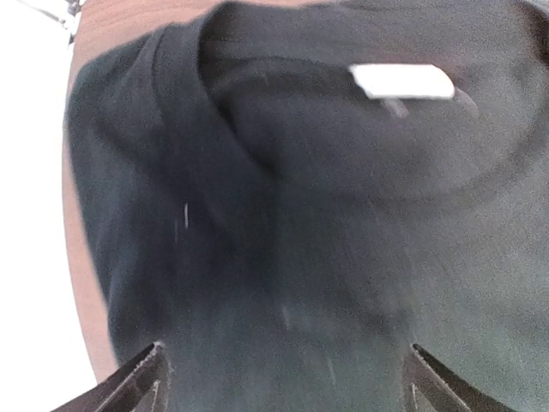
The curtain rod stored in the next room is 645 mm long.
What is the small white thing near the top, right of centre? It looks like a white label inside the neck of the dark garment.
Depth reading at the shirt at pixel <292, 241>? Answer in centimetres. Just the number. 12.4
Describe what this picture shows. A blurry close-up shows a dark garment with a white tag spread on a brown surface, with two dark gripper tips at the bottom edge.
How far is the shirt at pixel <292, 241> to the point at <298, 267>? Answer in centimetres. Just the number. 1.2
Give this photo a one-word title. Clothing
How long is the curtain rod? The curtain rod is 645 mm long.
Give me the depth of the point at <174, 157>. Answer in centimetres. Just the number. 13.0
Depth reading at the point at <175, 207>? Answer in centimetres. Just the number. 13.2
